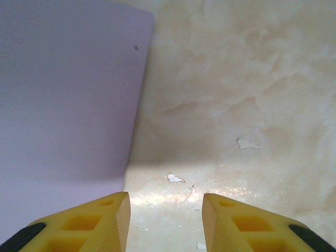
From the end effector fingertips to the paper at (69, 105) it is 83 mm.
